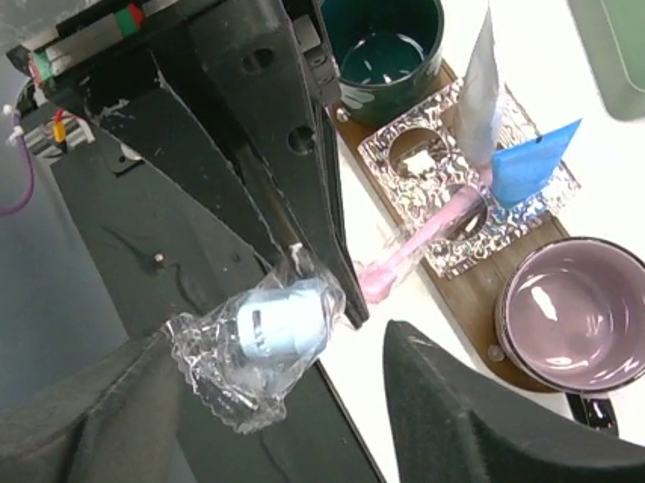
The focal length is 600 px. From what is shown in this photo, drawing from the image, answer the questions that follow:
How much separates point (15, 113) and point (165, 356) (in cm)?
52.8

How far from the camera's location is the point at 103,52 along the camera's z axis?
5.39 inches

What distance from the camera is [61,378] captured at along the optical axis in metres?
0.51

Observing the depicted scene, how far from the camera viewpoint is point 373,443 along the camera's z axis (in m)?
0.46

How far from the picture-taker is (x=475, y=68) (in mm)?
326

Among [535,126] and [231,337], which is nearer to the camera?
[231,337]

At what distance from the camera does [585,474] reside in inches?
1.88

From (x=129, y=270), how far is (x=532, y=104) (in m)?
0.36

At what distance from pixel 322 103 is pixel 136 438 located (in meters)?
0.14

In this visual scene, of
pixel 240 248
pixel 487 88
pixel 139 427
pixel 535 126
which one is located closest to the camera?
pixel 139 427

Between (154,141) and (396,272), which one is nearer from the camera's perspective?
(154,141)

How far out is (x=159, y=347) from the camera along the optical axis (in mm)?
121

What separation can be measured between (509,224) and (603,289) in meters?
0.09

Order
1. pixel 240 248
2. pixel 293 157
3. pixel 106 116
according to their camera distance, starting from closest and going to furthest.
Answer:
pixel 106 116
pixel 293 157
pixel 240 248

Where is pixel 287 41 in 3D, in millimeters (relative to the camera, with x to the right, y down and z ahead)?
(-8, -47, 140)

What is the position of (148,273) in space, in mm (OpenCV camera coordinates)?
(-151, 28, 511)

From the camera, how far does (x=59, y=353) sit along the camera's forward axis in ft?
1.69

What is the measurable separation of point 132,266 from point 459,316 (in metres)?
0.28

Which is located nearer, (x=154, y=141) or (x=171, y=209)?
(x=154, y=141)

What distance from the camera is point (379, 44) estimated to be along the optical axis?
1.565ft

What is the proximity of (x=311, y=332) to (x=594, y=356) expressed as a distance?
33.0 centimetres

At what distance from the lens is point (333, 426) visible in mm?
466

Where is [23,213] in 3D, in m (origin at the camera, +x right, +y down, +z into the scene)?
(-0.282, -0.026, 0.546)
